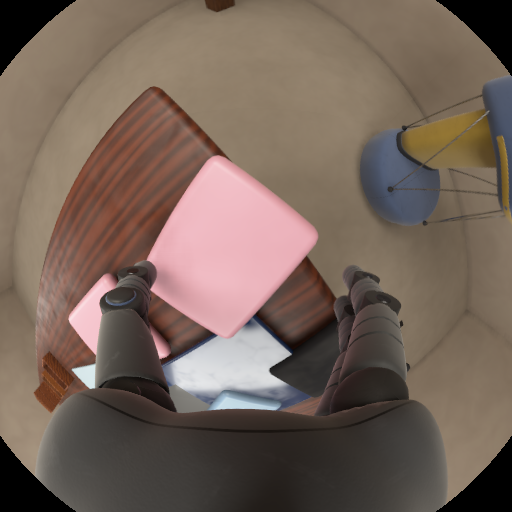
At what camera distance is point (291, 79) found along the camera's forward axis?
688mm

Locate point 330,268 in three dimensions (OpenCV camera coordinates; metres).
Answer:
(0.415, 0.070, 0.994)

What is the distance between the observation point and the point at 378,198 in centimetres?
76.3

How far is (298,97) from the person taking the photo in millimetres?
725

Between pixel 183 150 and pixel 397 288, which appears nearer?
pixel 183 150

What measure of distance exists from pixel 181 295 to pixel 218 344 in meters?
0.082

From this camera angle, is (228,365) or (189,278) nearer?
(189,278)

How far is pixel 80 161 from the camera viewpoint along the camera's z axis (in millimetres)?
758

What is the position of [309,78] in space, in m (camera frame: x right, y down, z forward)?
(0.296, -0.981, 0.682)

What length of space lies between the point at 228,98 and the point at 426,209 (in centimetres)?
119.9

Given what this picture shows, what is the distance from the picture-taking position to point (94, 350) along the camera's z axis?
0.214 meters

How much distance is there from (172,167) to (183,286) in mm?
123

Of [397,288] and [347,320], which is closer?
[347,320]

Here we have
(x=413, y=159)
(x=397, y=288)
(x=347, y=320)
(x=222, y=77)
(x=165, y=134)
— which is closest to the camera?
(x=347, y=320)

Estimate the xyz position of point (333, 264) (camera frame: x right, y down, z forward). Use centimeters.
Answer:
(43.1, 4.7, 98.8)

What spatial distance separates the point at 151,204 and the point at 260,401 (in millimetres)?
324

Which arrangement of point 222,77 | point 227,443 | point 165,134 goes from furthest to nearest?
point 222,77 > point 165,134 > point 227,443

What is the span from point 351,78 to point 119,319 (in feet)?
4.580

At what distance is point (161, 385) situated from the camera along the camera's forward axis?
4.9 centimetres

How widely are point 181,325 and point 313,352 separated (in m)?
0.172

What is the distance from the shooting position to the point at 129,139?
0.501ft

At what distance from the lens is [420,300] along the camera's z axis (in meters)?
1.096

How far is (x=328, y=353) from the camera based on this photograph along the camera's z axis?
8.30 inches
